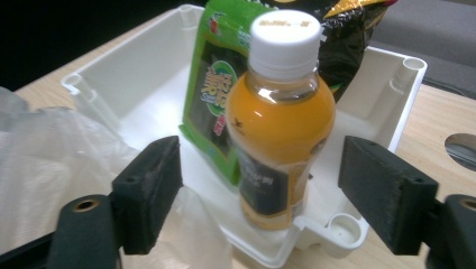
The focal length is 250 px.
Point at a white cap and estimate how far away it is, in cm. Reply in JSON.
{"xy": [286, 30], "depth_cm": 9.7}
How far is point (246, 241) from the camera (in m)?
0.208
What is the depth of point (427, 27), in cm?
148.2
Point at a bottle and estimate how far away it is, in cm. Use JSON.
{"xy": [280, 110], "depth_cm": 11.2}
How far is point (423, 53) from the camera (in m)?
1.336
